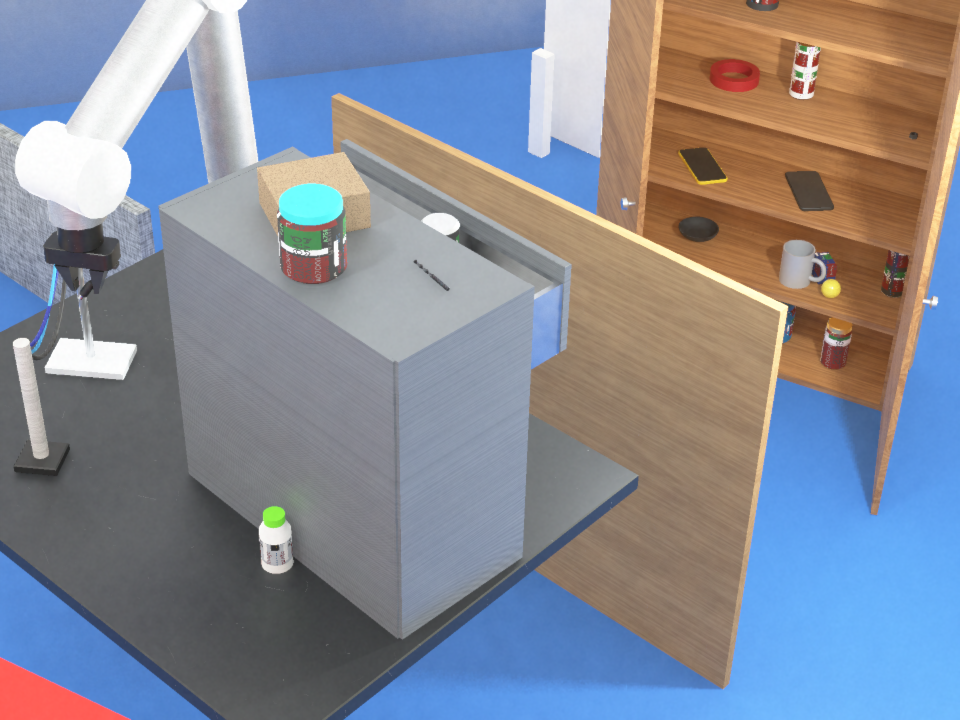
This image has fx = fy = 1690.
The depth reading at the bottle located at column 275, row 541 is 2.32 m.
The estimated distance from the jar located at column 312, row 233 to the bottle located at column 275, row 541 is 0.49 m.
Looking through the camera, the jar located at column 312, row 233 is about 2.06 m away.
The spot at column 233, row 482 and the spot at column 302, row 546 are 0.15 m apart.
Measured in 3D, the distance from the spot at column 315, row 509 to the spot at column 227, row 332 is 0.27 m.
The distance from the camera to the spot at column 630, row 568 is 3.21 m.
